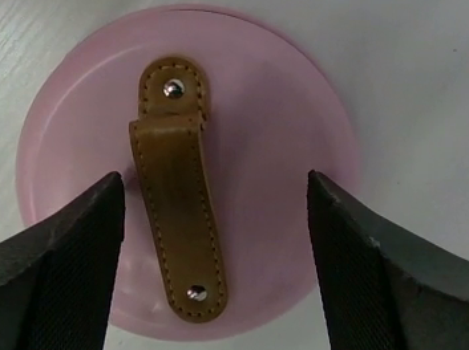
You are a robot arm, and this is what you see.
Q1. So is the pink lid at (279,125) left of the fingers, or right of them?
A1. Right.

